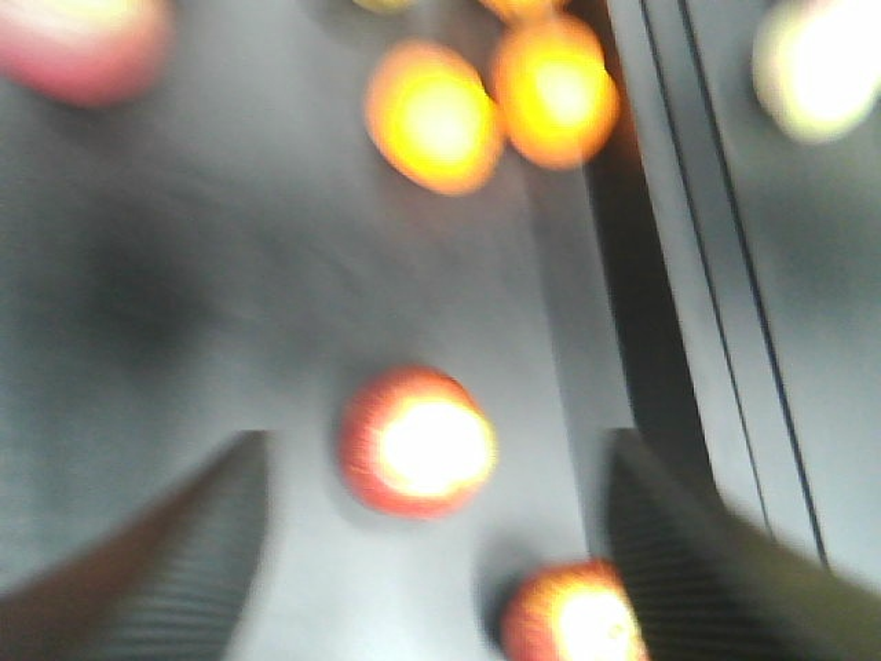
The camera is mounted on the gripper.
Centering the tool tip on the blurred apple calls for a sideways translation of 11 millimeters to the left.
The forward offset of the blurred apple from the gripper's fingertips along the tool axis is 183 millimeters.
